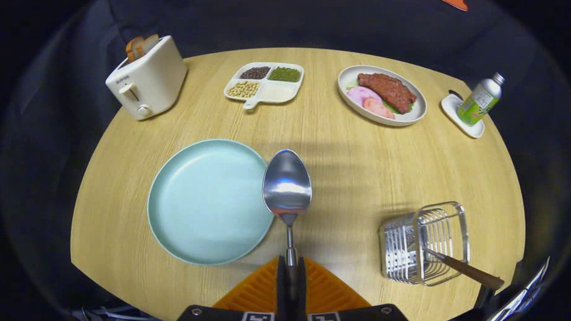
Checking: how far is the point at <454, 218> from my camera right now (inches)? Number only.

9.7

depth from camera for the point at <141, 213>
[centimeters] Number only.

28.3

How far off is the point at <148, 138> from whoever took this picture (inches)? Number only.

14.7

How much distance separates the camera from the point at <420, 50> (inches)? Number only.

17.6

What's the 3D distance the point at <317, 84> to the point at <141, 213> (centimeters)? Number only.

46.9

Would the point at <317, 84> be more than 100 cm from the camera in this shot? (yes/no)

No.

